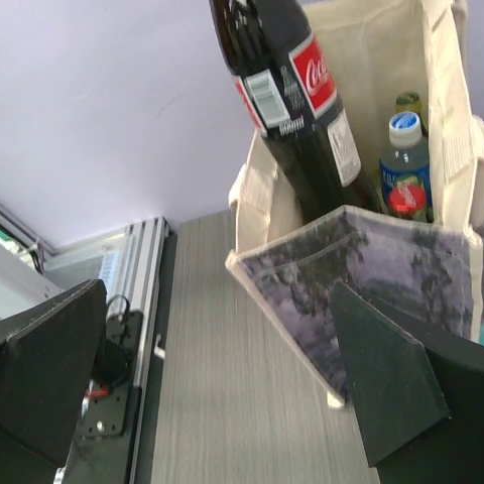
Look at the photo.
**If the camera pans steadily, which direction, right or left, makes the green-capped bottle at (x=409, y=101) drop out of view soonest?**
left

**To crop away whatever lies beyond the cola bottle at (x=270, y=50), on the side opposite the red cap at (x=407, y=199), which edge of the image would you trim, right or left?**
left

**When swapping the cola bottle at (x=270, y=50) and the red cap at (x=407, y=199), which object travels toward the right of the frame: the red cap at (x=407, y=199) or the cola bottle at (x=270, y=50)?**
the cola bottle

